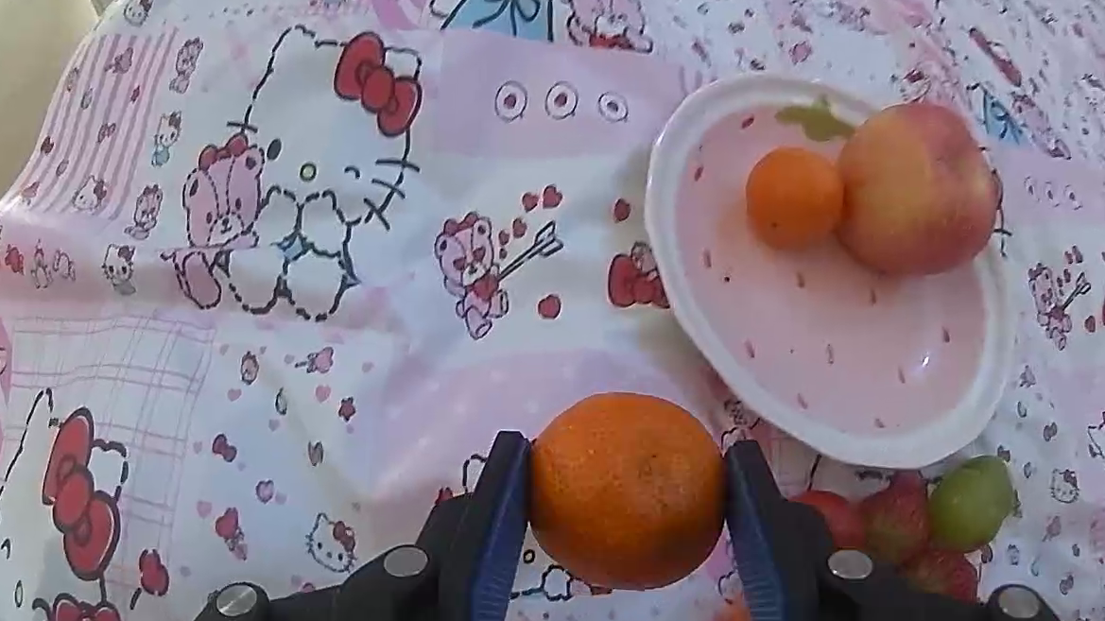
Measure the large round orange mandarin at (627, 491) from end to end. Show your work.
True size: about 3.7 cm
Opposite edges: (531, 491), (724, 491)
Apparent size = 724 - 531 = 193 px
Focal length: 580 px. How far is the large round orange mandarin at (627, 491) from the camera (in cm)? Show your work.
Depth = focal length * true size / apparent size = 580 * 3.7 / 193 = 11.1 cm
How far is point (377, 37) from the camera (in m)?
0.21
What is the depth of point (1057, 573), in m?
0.21
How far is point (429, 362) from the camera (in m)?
0.19
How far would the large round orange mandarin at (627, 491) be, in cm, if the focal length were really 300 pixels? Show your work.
Depth = focal length * true size / apparent size = 300 * 3.7 / 193 = 5.8 cm
